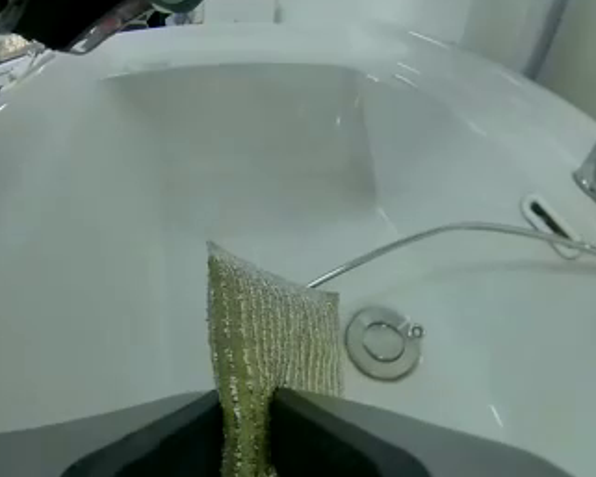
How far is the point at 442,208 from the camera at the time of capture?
252 mm

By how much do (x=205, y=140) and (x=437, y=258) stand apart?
27.8 centimetres

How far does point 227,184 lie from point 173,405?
26.6 centimetres

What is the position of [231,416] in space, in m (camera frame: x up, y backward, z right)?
(-0.065, -0.089, -0.023)

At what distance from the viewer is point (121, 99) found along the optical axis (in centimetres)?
26.0

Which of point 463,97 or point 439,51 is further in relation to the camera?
point 439,51

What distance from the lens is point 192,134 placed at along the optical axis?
303mm

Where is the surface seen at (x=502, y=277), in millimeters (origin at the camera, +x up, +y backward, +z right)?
(-28, -197, 159)

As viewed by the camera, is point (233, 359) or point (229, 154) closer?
point (233, 359)

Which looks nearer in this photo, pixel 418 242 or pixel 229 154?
pixel 418 242

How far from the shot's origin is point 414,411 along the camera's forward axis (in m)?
0.187

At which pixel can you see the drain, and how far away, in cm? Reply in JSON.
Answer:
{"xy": [381, 340], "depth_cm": 22.6}

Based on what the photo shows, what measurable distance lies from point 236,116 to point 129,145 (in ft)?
0.424

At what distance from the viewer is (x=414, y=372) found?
20.9cm

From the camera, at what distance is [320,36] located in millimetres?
434

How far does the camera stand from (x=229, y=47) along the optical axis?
33.9 cm

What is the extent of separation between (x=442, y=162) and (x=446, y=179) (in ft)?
0.055

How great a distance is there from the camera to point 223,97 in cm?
30.6
